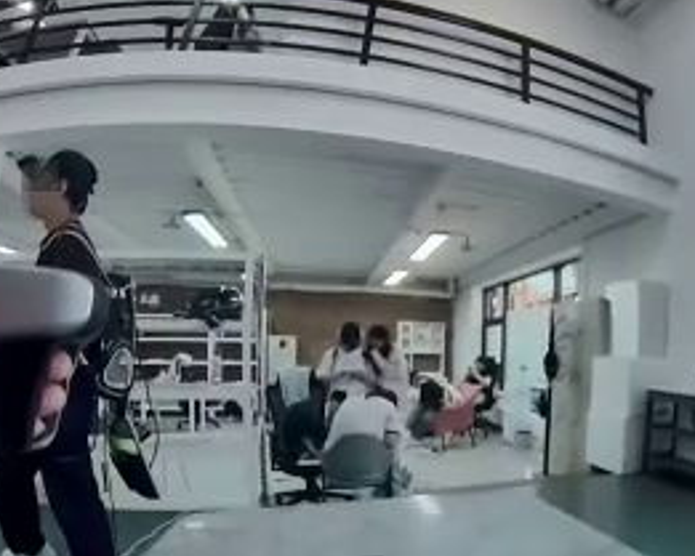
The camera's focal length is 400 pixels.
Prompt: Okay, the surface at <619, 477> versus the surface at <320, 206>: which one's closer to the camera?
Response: The surface at <619, 477>

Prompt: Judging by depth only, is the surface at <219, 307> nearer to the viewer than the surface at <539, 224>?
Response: Yes

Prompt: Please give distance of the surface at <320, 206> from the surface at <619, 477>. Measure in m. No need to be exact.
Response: 4.2 meters

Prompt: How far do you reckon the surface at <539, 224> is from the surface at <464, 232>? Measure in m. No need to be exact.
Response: 1.0 meters

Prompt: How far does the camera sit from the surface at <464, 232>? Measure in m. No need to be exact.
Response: 5.4 meters

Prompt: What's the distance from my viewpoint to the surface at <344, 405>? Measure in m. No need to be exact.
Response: 2.9 meters

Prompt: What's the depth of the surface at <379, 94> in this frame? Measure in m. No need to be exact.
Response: 2.8 meters

